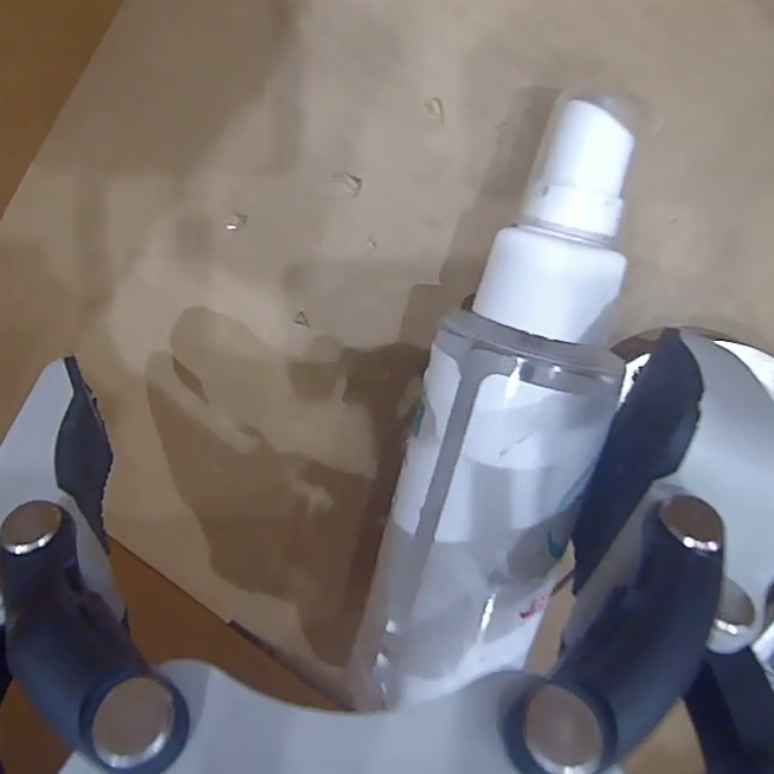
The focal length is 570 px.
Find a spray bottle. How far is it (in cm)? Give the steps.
Pixel: (521, 379)
Edges: (423, 390), (604, 436)
Span in pixels = sqrt((604 - 423)^2 + (436 - 390)^2) = 187 px
Real span: about 3.5 cm
Depth = focal length * real span / span in pixels = 570 * 3.5 / 187 = 10.7 cm
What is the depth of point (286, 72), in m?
0.129
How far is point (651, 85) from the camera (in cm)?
12.1
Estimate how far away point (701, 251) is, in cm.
12.7
